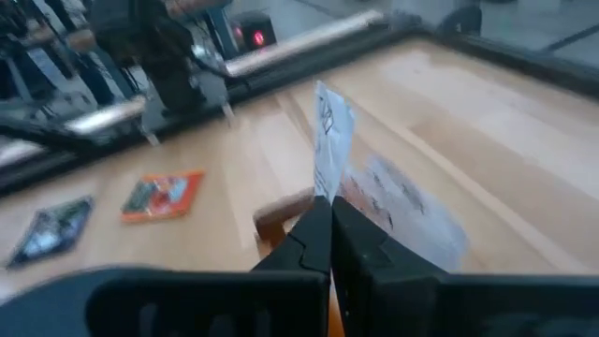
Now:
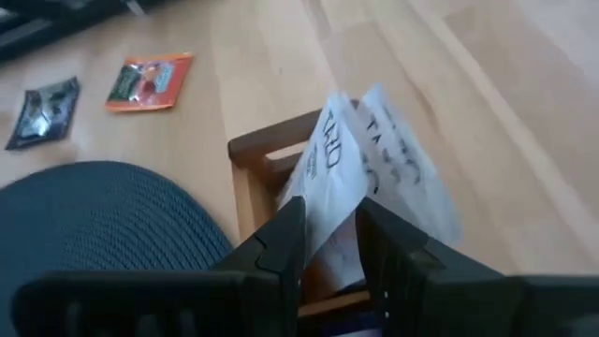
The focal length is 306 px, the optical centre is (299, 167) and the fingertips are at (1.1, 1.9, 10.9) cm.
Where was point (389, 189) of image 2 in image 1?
[401, 221]
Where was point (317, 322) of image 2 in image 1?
out of view
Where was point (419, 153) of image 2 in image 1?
[420, 191]
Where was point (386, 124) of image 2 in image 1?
[386, 177]
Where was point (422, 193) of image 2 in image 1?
[430, 220]
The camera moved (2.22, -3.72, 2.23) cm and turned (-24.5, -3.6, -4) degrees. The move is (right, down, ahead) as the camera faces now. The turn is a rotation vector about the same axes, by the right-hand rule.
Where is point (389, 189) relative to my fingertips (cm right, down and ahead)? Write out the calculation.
Match in image 1: (401, 221)
Lens distortion: small
Without the rotation = (401, 221) rotated by (24.5, 3.6, 4) degrees = (425, 96)
Parallax in y = 96 − 189 = -93 px
Pixels from centre = 96 − 167 = -71 px
Depth = (focal length × move down − pixels from centre × move ahead) ÷ parallax = (306 × (-3.72) − (-71) × 2.23) ÷ (-93) = (-1138.32 − (-158.33)) ÷ (-93) = -979.99 ÷ (-93) = 10.5 cm
Right of the camera = (x − centre x) × depth ÷ focal length = (389 − 299) × 10.5 ÷ 306 = 3.1 cm
Down from the camera = (y − centre y) × depth ÷ focal length = (189 − 167) × 10.5 ÷ 306 = 0.8 cm
From the fingertips = (right, down, depth) − fingertips = (3.1, 0.8, 10.5) − (1.1, 1.9, 10.9) = (2.0, -1.1, -0.4) cm
Would the fingertips close on that exact spot? maybe
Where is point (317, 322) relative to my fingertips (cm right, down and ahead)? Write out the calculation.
Match in image 1: out of view, so can't triangulate
Estimated depth ≈ 12.4 cm
Right of the camera = (x − centre x) × depth ÷ focal length = (317 − 299) × 12.4 ÷ 306 = 0.7 cm
Down from the camera = (y − centre y) × depth ÷ focal length = (322 − 167) × 12.4 ÷ 306 = 6.3 cm
From the fingertips = (right, down, depth) − fingertips = (0.7, 6.3, 12.4) − (1.1, 1.9, 10.9) = (-0.4, 4.4, 1.5) cm
Would the fingertips close on that exact spot? no
